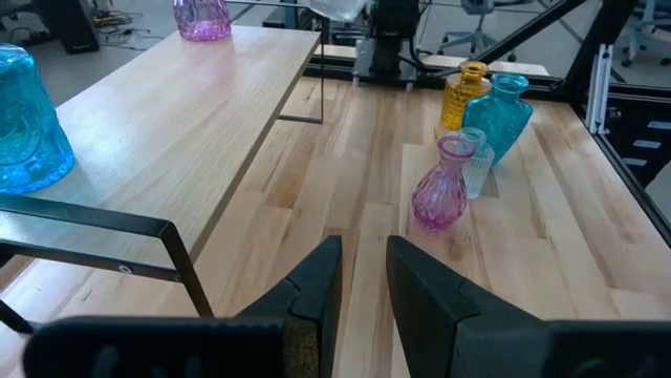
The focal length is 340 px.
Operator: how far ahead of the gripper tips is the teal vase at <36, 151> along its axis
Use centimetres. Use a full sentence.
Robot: Moving straight along its axis, the tool tip reaches the level of the teal vase at <36, 151> after 12 centimetres.
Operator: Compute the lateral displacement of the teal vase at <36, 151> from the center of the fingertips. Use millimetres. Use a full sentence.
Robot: Lining my fingers up with the teal vase at <36, 151> takes a sideways move of 206 millimetres left.
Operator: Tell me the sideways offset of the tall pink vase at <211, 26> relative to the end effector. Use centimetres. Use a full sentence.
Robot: The side-to-side move that centers the gripper on the tall pink vase at <211, 26> is 18 centimetres left.
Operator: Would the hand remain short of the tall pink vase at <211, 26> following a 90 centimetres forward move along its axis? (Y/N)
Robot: N
